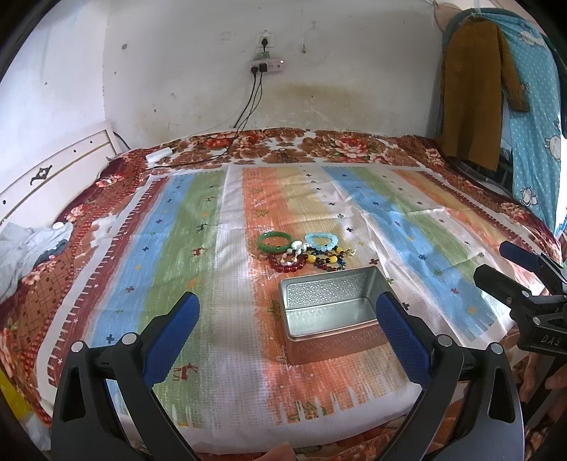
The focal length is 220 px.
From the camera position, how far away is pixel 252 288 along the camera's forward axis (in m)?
0.337

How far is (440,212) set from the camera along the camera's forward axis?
57.3 cm

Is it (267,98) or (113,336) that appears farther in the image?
(267,98)

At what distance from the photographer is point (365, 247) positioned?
0.425m

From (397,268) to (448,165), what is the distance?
1009 mm

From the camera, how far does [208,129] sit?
101.8cm

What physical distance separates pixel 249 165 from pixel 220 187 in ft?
0.718

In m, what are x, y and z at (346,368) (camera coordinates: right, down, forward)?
(0.072, 0.165, 0.223)

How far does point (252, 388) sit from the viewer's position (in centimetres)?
20.2

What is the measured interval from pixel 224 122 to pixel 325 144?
21.24 inches

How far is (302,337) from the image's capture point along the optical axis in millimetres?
202

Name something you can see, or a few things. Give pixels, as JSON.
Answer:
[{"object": "green bangle", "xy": [274, 242]}, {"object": "multicoloured bead bracelet", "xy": [327, 260]}, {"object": "dark red beaded bracelet", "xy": [286, 264]}, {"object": "white headboard", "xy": [53, 170]}, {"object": "pale blue beaded bracelet", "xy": [321, 243]}, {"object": "mustard garment", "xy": [475, 95]}]

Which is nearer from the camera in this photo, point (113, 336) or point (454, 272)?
point (113, 336)

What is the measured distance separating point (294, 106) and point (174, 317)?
1179 millimetres

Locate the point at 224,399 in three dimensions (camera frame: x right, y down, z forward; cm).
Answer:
(-7.1, 18.6, 18.7)

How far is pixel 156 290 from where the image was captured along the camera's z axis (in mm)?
314

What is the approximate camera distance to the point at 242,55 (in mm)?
802

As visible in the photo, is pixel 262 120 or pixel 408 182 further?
pixel 262 120
